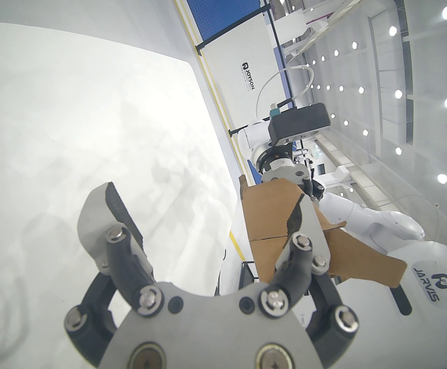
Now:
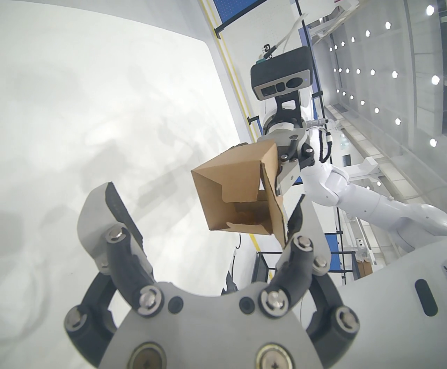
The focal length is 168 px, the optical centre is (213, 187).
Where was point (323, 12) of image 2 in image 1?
[296, 33]
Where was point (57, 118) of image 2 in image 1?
[45, 140]
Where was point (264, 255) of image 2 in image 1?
[249, 264]
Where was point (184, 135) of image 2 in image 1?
[171, 151]
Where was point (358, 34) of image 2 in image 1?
[328, 53]
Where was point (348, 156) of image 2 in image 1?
[322, 165]
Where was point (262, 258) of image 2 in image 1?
[248, 268]
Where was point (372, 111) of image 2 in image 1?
[341, 123]
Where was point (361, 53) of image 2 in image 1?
[330, 71]
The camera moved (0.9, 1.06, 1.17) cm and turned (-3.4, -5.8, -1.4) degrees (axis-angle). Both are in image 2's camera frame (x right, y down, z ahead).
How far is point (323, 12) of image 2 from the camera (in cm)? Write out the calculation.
Match in image 1: (296, 33)
Lens distortion: too large to triangulate
Depth by eye ≈ 318.2 cm
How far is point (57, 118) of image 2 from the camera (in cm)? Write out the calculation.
Match in image 1: (45, 140)
Lens distortion: too large to triangulate
Depth by eye ≈ 17.6 cm
